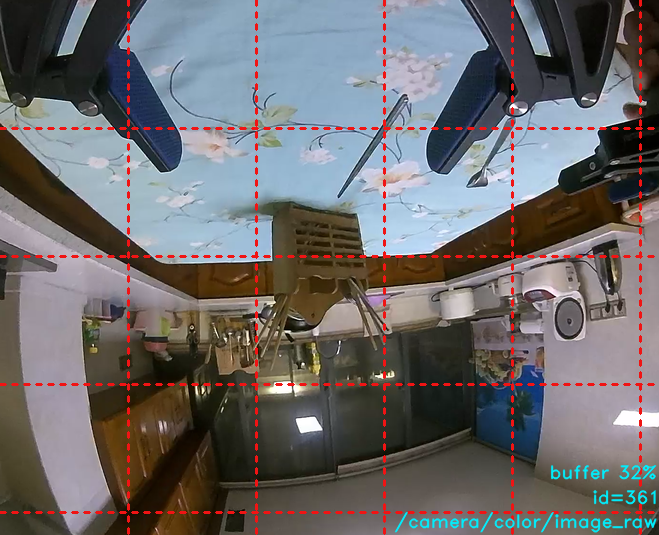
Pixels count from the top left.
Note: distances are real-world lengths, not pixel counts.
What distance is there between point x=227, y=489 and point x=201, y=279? 1.8 m.
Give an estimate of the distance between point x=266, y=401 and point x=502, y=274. 1.8 m.
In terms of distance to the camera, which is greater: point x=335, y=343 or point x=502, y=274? Point x=335, y=343.
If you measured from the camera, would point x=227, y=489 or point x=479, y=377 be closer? Point x=227, y=489.
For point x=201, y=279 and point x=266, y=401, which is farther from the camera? Point x=266, y=401.
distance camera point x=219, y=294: 1.4 m.
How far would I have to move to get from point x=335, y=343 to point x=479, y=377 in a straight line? 1.4 m.
